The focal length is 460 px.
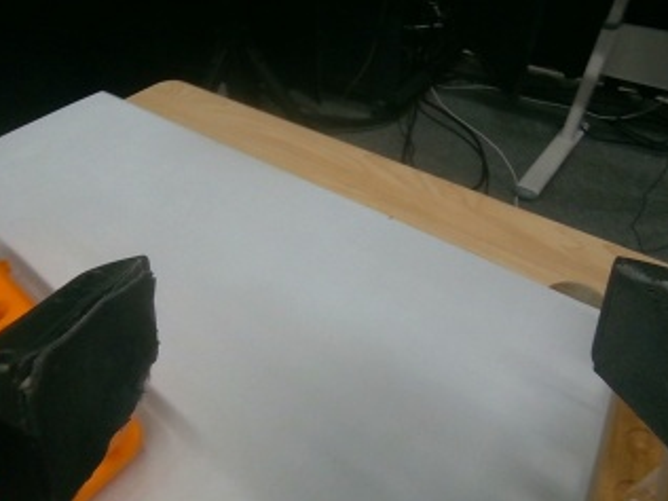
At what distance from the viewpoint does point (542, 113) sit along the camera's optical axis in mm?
1729

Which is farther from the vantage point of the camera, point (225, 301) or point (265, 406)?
point (225, 301)

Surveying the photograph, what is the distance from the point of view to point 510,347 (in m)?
0.289

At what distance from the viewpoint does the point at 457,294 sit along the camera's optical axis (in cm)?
32.0

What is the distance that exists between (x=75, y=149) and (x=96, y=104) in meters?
0.093

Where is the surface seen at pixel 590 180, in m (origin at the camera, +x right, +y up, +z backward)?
(0.793, 0.216, -1.425)

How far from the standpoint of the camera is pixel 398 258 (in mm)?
344

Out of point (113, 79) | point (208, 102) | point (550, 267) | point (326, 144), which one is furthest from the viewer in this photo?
point (113, 79)

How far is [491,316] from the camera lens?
30.6 centimetres

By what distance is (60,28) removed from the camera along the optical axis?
109.3 centimetres

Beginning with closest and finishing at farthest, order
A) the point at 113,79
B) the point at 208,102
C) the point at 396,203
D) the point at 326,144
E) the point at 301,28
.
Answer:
the point at 396,203 < the point at 326,144 < the point at 208,102 < the point at 113,79 < the point at 301,28

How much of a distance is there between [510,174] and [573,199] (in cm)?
20.4

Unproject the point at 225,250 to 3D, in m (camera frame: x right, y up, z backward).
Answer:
(-0.084, 0.000, -0.352)

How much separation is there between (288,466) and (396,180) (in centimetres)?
28.7

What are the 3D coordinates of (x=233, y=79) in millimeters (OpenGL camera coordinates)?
(-338, 577, -1536)

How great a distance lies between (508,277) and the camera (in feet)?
1.083

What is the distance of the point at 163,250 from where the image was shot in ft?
1.158

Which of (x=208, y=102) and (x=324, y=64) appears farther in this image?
(x=324, y=64)

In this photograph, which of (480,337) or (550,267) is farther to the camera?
(550,267)

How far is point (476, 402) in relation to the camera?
263 mm

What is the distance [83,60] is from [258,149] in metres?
0.976

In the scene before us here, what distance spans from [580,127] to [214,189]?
5.076 feet

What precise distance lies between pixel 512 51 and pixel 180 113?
1.335 m
